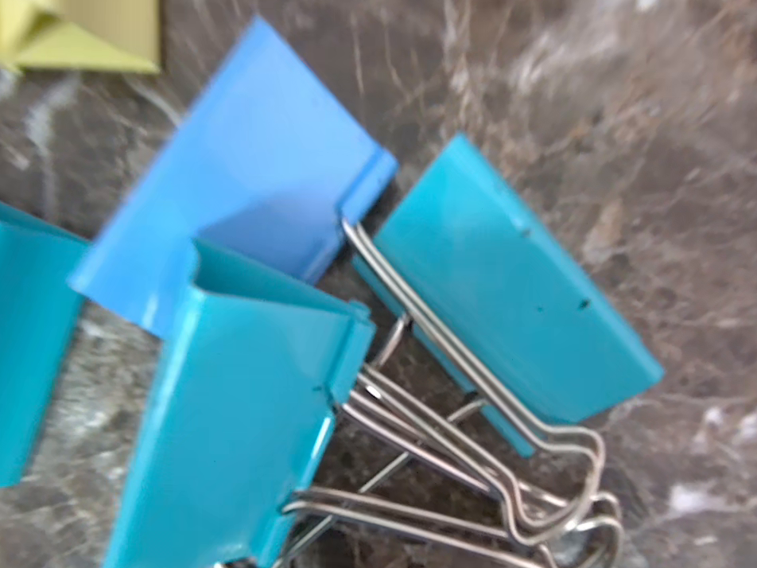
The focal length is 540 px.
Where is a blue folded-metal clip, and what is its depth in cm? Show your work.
Location: (462, 238)
Edge pixels: (415, 186), (613, 405)
Apparent size = √((613 - 415)² + (405 - 186)²) = 295 px
Physical size ≈ 5.0 cm
Distance = focal length × physical size / apparent size = 540 × 5.0 / 295 = 9.2 cm
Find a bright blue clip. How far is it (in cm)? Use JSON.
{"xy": [261, 360], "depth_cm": 8.3}
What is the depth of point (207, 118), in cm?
8.5
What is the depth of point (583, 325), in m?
0.09
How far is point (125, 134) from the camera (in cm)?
11.0
